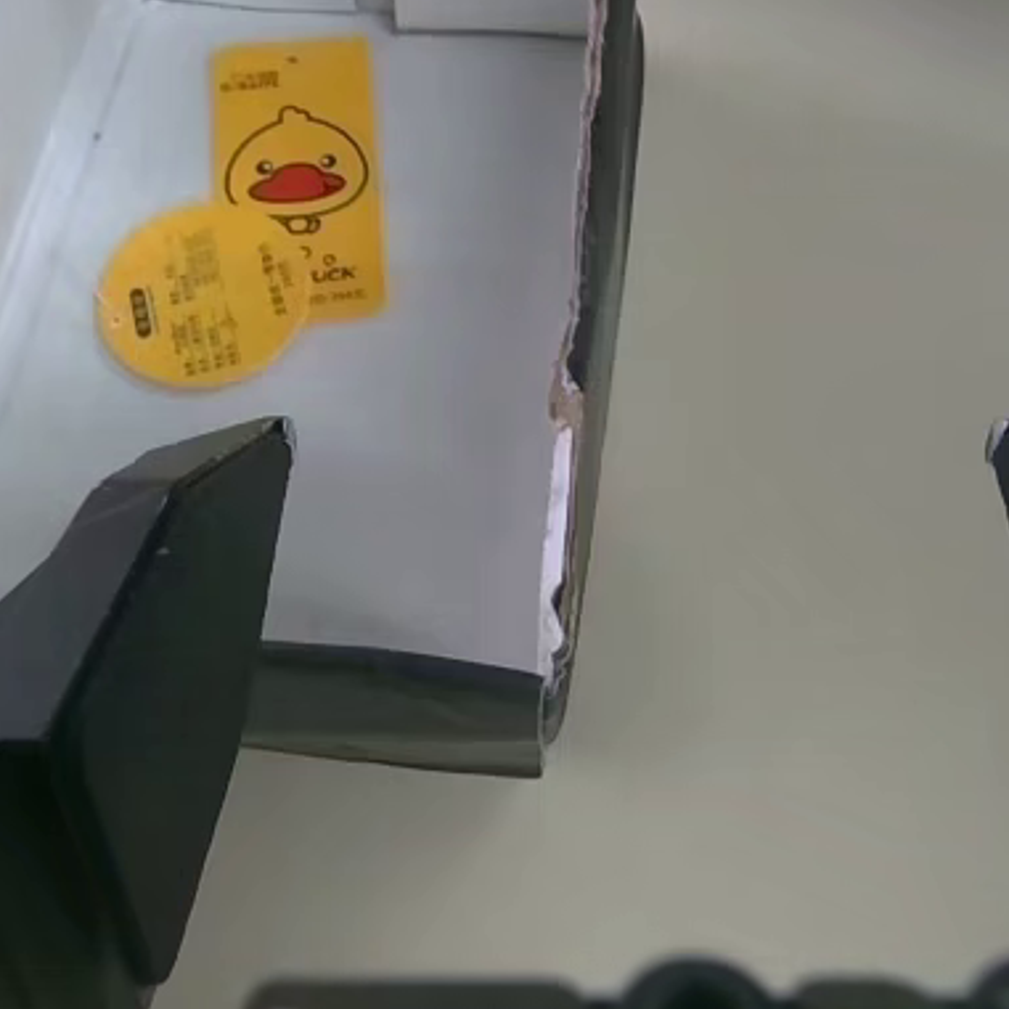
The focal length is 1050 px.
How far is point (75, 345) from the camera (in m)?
0.23
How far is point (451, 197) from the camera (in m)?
0.24
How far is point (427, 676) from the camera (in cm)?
12.7
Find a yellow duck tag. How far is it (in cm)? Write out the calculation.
Pixel: (289, 104)
Edge pixels: (215, 187), (376, 176)
Apparent span = √((376 − 215)² + (187 − 176)²) = 161 px
True span ≈ 3.8 cm
Distance = focal length × true span ÷ apparent span = 1050 × 3.8 ÷ 161 = 24.8 cm
